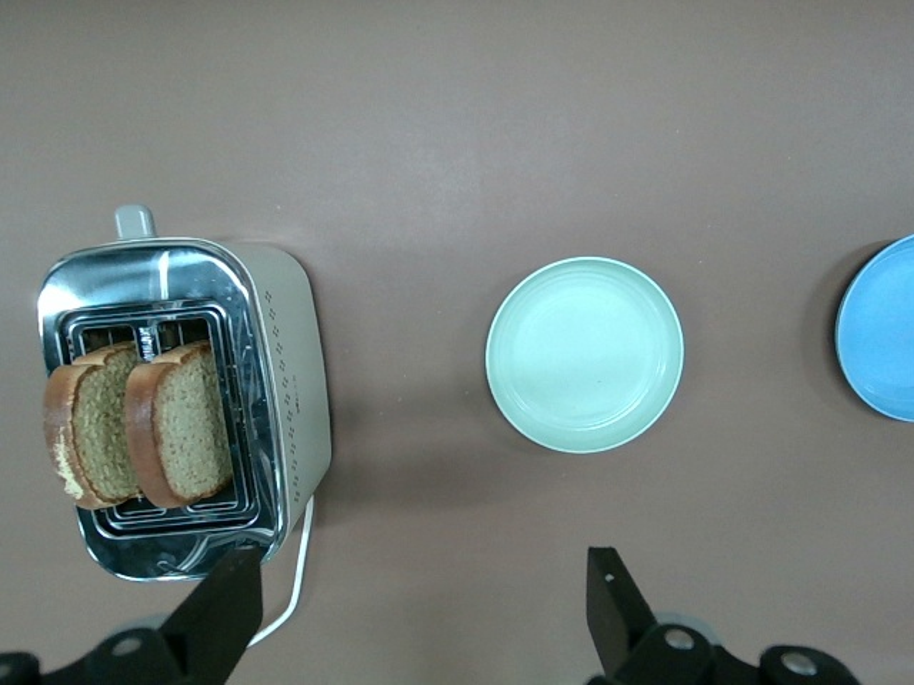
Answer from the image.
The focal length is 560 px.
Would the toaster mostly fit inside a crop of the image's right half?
No
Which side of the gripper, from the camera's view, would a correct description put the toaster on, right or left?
Left
